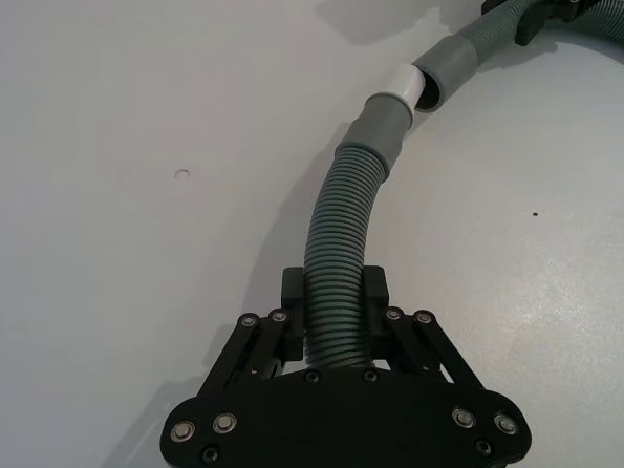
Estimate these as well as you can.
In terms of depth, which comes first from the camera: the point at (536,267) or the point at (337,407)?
point at (337,407)

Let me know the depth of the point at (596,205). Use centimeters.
21.7

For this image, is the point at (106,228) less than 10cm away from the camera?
no

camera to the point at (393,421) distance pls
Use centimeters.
9.8

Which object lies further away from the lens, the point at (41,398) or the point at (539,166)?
point at (539,166)

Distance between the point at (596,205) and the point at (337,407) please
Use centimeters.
19.5

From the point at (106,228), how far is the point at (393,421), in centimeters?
18.4

